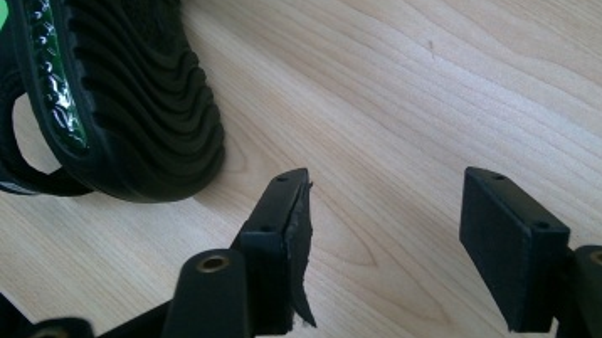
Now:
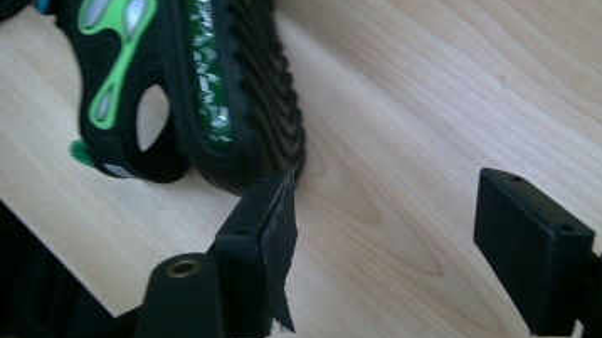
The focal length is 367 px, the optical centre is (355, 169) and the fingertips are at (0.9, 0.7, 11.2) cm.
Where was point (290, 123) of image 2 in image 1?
[186, 119]
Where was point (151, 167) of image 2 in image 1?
[51, 180]
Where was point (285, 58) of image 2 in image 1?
[191, 53]
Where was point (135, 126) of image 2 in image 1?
[14, 140]
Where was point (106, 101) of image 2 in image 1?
out of view
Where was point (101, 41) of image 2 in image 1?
out of view
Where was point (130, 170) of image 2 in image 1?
[22, 185]
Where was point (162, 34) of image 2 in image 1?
[15, 38]
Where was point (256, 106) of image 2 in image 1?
[111, 103]
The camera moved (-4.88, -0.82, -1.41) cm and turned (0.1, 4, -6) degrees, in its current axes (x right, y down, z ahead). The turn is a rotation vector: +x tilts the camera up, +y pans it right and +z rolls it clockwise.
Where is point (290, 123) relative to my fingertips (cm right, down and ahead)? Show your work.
In image 1: (186, 119)
Lens distortion: small
Corrected for the turn = (186, 119) rotated by (-0.1, -4, 6) degrees = (160, 99)
Disparity in x = 160 - 290 = -130 px
Pixels from centre = 160 - 355 = -195 px
Depth = (focal length * move right - pixels from centre * move ahead) / disparity = (367 * (-4.88) - (-195) * (-1.41)) / (-130) = (-1790.96 - 274.95) / (-130) = -2065.91 / (-130) = 15.9 cm
Right of the camera = (x - centre x) * depth / focal length = (290 - 355) * 15.9 / 367 = -2.8 cm
Down from the camera = (y - centre y) * depth / focal length = (123 - 169) * 15.9 / 367 = -2.0 cm
From the fingertips = (right, down, depth) - fingertips = (-2.8, -2.0, 15.9) - (0.9, 0.7, 11.2) = (-3.7, -2.7, 4.7) cm
Would closing now pinch that exact spot? no
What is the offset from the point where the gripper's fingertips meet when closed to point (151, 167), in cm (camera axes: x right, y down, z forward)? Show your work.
In image 1: (51, 180)
Lens distortion: small
Corrected for the turn = (51, 180) rotated by (-0.1, -4, 6) degrees = (6, 146)
Disparity in x = 6 - 151 = -145 px
Pixels from centre = 6 - 355 = -349 px
Depth = (focal length * move right - pixels from centre * move ahead) / disparity = (367 * (-4.88) - (-349) * (-1.41)) / (-145) = (-1790.96 - 492.09) / (-145) = -2283.05 / (-145) = 15.7 cm
Right of the camera = (x - centre x) * depth / focal length = (151 - 355) * 15.7 / 367 = -8.7 cm
Down from the camera = (y - centre y) * depth / focal length = (167 - 169) * 15.7 / 367 = -0.1 cm
From the fingertips = (right, down, depth) - fingertips = (-8.7, -0.1, 15.7) - (0.9, 0.7, 11.2) = (-9.6, -0.8, 4.5) cm
Would closing now pinch that exact spot? no
